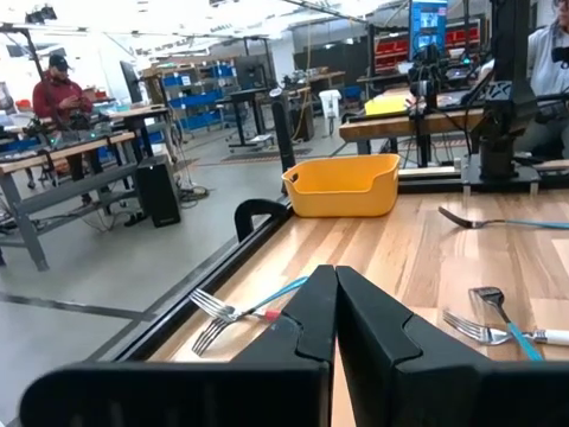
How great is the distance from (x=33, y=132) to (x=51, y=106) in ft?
1.04

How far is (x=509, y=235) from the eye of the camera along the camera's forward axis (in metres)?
0.51

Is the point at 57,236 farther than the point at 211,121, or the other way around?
the point at 211,121

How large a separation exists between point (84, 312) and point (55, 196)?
4.543 ft

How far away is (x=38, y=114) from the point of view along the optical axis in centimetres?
370.8

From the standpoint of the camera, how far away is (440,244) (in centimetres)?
52.2

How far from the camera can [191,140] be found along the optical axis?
6.52m

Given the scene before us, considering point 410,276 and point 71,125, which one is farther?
point 71,125

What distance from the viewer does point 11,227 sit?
3.44m

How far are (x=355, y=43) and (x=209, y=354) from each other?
565.0cm

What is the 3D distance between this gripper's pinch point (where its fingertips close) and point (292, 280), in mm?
404

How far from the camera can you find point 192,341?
41.7cm

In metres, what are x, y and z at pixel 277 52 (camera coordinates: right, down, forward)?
(-0.086, -2.346, 5.632)

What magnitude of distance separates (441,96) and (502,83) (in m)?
1.40

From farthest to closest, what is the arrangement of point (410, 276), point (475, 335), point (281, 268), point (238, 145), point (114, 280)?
point (238, 145)
point (114, 280)
point (281, 268)
point (410, 276)
point (475, 335)

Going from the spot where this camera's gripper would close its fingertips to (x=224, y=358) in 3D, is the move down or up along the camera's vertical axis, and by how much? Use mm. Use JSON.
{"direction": "down", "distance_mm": 123}

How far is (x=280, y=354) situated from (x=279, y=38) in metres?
6.05

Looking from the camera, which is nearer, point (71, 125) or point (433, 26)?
point (433, 26)

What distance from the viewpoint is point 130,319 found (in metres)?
2.23

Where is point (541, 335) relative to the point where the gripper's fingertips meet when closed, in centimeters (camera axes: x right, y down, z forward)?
(20.8, 8.6, 21.1)

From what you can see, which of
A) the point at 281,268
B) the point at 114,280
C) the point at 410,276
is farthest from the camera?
the point at 114,280

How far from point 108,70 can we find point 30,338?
3789mm

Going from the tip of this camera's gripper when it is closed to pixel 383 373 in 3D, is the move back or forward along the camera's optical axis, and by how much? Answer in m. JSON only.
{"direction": "back", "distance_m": 0.045}

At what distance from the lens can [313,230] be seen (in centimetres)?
65.3

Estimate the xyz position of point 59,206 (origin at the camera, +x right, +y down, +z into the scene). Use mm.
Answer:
(-2302, -66, 4038)

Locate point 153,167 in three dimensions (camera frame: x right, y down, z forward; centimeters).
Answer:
(-120.9, -42.3, 362.6)

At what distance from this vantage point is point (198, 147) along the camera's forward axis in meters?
6.50
